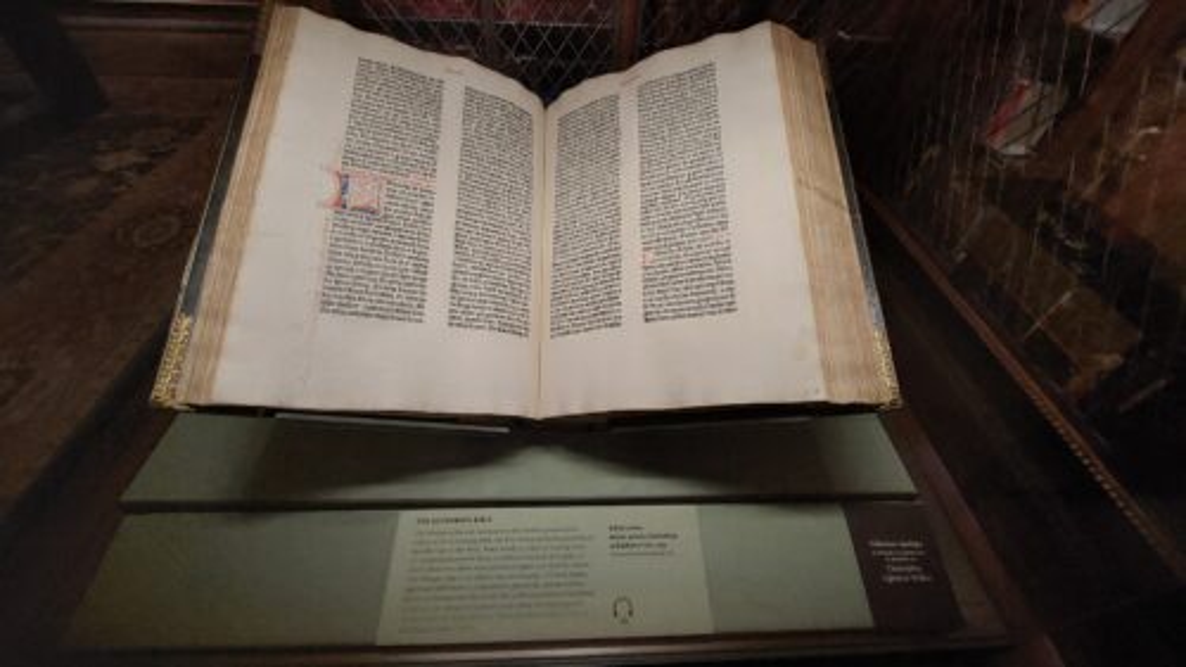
Report the depth value at the display stand at <563, 537>. In cm, please. A rough figure will do. Answer: about 57 cm
I'm trying to figure out if pixel <971, 345> or the left page at <390, 238> is closer to the camera. Which? Answer: the left page at <390, 238>
Camera distance of the right page at <674, 238>? In cm, please. A rough figure will do. Answer: about 59 cm
Next, the distance between the display stand at <563, 537> and the left page at <390, 238>. In cm, please. A rough figure will do. Answer: about 30 cm
Length of the straight line joining the right page at <674, 238> and pixel <971, 345>? In cm, please. A rough figure will do. Answer: about 33 cm
